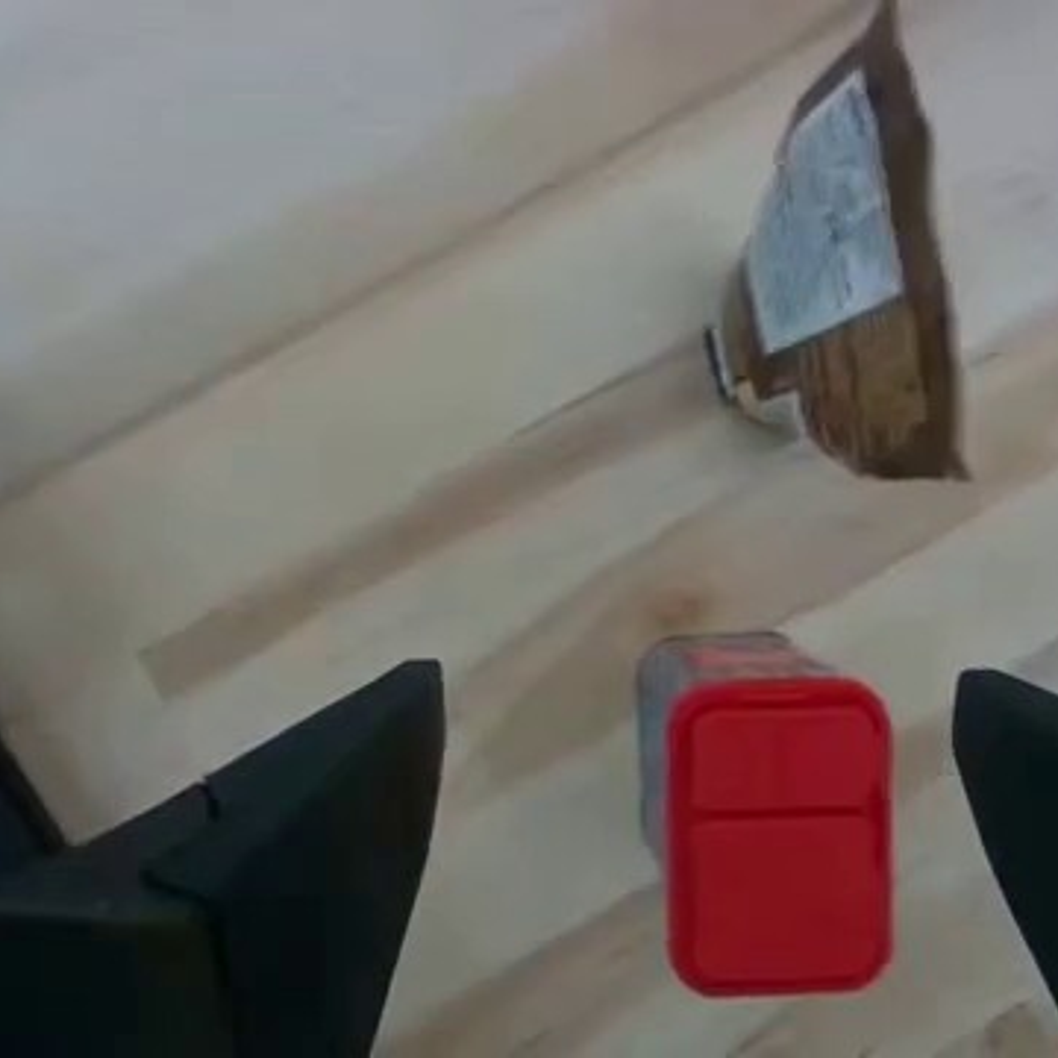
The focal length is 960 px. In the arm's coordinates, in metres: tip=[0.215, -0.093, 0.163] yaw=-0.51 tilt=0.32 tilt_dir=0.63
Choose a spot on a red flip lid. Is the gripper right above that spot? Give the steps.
Red flip lid: pixel (780, 886)
Spot straight below the gripper: (574, 569)
Error right in the picture ≈ 0.035 m
Error up in the picture ≈ -0.059 m
Picture right, in the arm's axes = (cos(yaw), sin(yaw)) = (cos(-0.51), sin(-0.51)) = (0.873, -0.488)
Picture up, in the arm's axes = (-sin(yaw), cos(yaw)) = (0.488, 0.873)
Move = error right × picture right + error up × picture up = 0.035 × (0.873, -0.488) + (-0.059) × (0.488, 0.873) = (0.002, -0.069) m
Goal = tip + move = (0.215, -0.093) + (0.002, -0.069) = (0.217, -0.162) m
Length of the move = √(0.002² + (-0.069)²) = 0.069 m
Lined up (within 0.02 m)? 0.069 ≥ 0.02, so no
